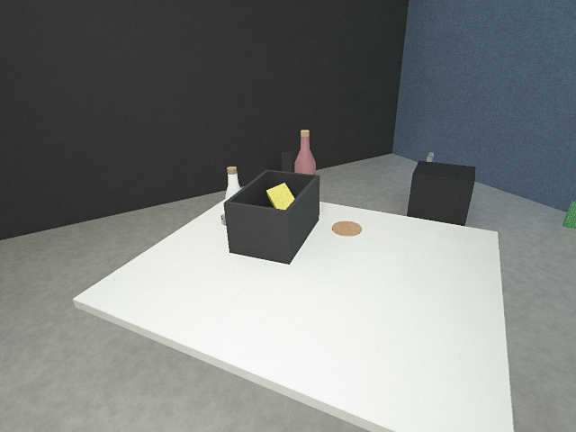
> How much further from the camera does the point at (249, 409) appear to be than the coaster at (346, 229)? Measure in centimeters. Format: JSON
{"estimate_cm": 43.4}
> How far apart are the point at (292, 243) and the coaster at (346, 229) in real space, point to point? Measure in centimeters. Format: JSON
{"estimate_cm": 26.3}
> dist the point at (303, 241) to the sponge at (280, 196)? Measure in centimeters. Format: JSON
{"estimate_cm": 16.2}
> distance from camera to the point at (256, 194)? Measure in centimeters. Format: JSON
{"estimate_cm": 119.7}
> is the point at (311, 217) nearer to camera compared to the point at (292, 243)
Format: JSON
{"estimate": false}
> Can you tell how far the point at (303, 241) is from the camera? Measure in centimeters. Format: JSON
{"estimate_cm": 113.6}
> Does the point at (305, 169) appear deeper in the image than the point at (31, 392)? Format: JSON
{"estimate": false}
